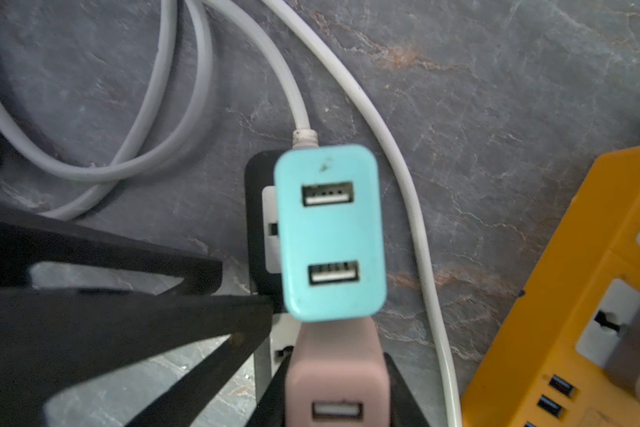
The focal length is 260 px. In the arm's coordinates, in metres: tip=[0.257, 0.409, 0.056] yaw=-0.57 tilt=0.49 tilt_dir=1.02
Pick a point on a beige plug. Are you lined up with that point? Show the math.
Beige plug: at (336, 390)
Spot straight below the gripper: (332, 369)
Error right in the image ≈ 0.002 m
Error up in the image ≈ 0.012 m, after correcting for the viewing angle (in raw pixels, the point is below the landing spot)
Image right, in the arm's axes = (cos(yaw), sin(yaw)) = (cos(-0.57), sin(-0.57)) = (0.842, -0.540)
Image up, in the arm's axes = (-sin(yaw), cos(yaw)) = (0.540, 0.842)
Move = error right × image right + error up × image up = 0.002 × (0.842, -0.540) + 0.012 × (0.540, 0.842) = (0.008, 0.009) m
New position = tip + move = (0.257, 0.409) + (0.008, 0.009) = (0.265, 0.418) m
Distance to move = √(0.008² + 0.009²) = 0.012 m
Lined up (within 0.02 m)? 0.012 < 0.02, so yes
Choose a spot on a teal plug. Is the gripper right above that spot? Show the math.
Teal plug: at (330, 231)
Spot straight below the gripper: (332, 369)
Error right in the image ≈ 0.000 m
Error up in the image ≈ 0.048 m
Image right, in the arm's axes = (cos(yaw), sin(yaw)) = (cos(-0.57), sin(-0.57)) = (0.842, -0.540)
Image up, in the arm's axes = (-sin(yaw), cos(yaw)) = (0.540, 0.842)
Move = error right × image right + error up × image up = 0.000 × (0.842, -0.540) + 0.048 × (0.540, 0.842) = (0.026, 0.040) m
New position = tip + move = (0.257, 0.409) + (0.026, 0.040) = (0.283, 0.449) m
Distance to move = √(0.026² + 0.040²) = 0.048 m
Lined up (within 0.02 m)? 0.048 ≥ 0.02, so no
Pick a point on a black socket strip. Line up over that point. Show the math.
Black socket strip: at (256, 190)
Spot straight below the gripper: (332, 369)
Error right in the image ≈ -0.030 m
Error up in the image ≈ 0.062 m
Image right, in the arm's axes = (cos(yaw), sin(yaw)) = (cos(-0.57), sin(-0.57)) = (0.842, -0.540)
Image up, in the arm's axes = (-sin(yaw), cos(yaw)) = (0.540, 0.842)
Move = error right × image right + error up × image up = -0.030 × (0.842, -0.540) + 0.062 × (0.540, 0.842) = (0.008, 0.068) m
New position = tip + move = (0.257, 0.409) + (0.008, 0.068) = (0.265, 0.477) m
Distance to move = √(0.008² + 0.068²) = 0.068 m
Lined up to begin with (within 0.02 m)? 0.068 ≥ 0.02, so no
